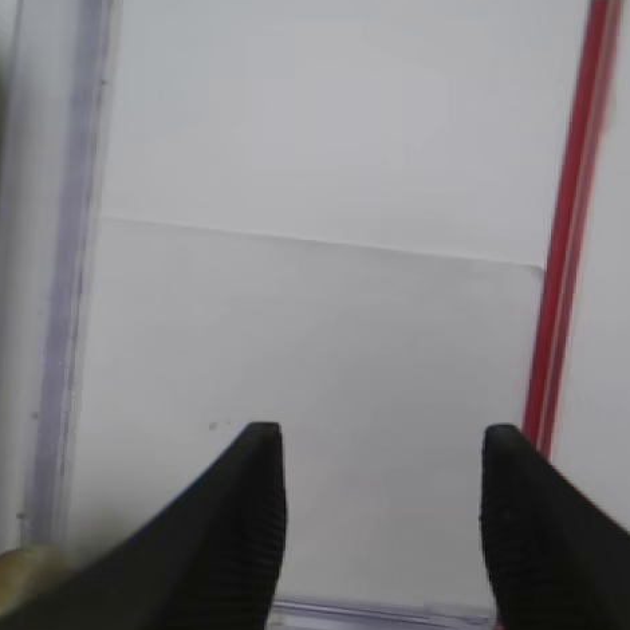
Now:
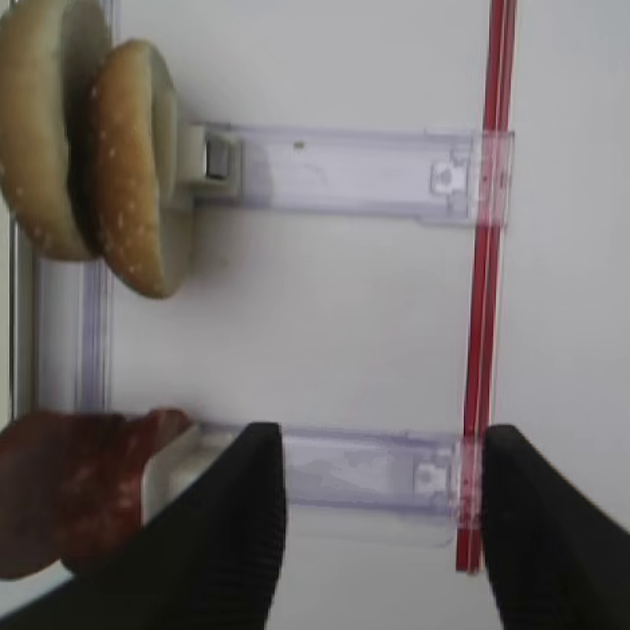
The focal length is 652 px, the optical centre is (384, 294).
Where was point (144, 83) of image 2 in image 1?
out of view
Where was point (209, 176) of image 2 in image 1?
out of view
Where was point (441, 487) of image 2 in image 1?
out of view
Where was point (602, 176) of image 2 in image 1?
out of view
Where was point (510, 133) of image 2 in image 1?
hidden
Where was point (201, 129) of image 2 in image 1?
out of view
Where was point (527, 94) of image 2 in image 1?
hidden
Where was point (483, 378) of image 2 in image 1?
out of view
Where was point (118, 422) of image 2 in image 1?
out of view
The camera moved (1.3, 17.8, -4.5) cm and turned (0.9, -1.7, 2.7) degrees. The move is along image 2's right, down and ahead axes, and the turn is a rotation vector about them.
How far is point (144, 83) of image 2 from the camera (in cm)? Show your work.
Same point in image 1: out of view, so can't triangulate
Depth ≈ 19.8 cm
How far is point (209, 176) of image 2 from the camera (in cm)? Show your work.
Same point in image 1: out of view, so can't triangulate
Depth ≈ 23.8 cm
